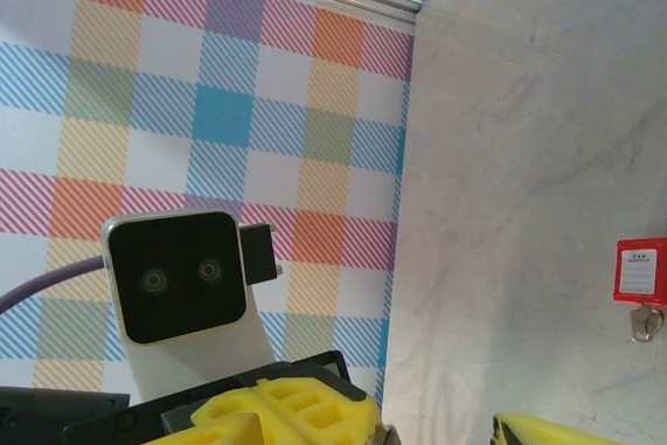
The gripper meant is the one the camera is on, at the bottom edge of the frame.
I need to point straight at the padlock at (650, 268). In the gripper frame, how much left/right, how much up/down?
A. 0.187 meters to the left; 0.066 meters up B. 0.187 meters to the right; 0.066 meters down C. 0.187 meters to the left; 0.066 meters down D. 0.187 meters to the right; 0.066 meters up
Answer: B
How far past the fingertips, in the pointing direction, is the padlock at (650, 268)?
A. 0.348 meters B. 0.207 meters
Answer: B
